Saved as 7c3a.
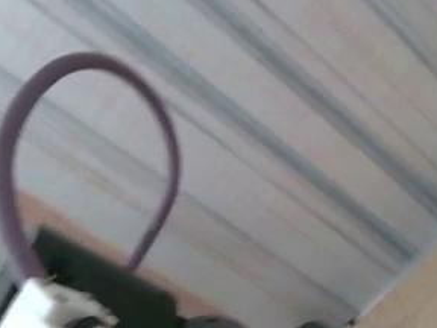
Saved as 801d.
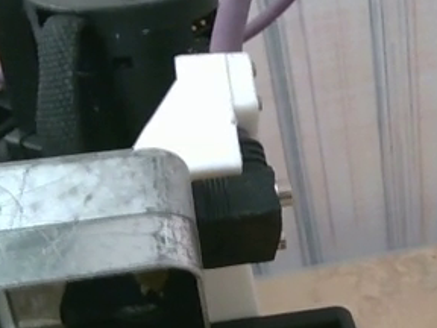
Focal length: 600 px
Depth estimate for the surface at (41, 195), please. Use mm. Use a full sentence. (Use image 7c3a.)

By my estimate, the surface at (41, 195) is 678 millimetres from the camera.

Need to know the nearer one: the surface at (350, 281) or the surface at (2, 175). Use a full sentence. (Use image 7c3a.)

Of the surface at (350, 281) and the surface at (2, 175), nearest the camera position is the surface at (2, 175).

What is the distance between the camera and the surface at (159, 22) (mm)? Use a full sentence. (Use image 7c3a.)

Seen from the camera, the surface at (159, 22) lies at a depth of 615 millimetres.

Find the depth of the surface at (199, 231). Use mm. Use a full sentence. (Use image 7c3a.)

The surface at (199, 231) is at a depth of 713 millimetres.

